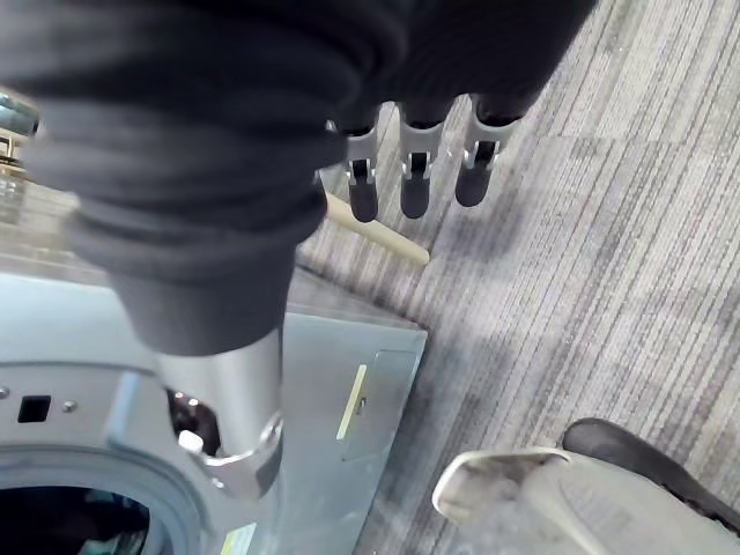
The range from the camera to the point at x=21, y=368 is 8.3 inches.
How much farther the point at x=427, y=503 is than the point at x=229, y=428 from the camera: 15.2 inches.
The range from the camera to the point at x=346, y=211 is 15.2 inches.
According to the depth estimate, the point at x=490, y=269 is 18.4 inches from the camera.
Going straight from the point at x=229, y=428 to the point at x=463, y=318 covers 17.0 inches.
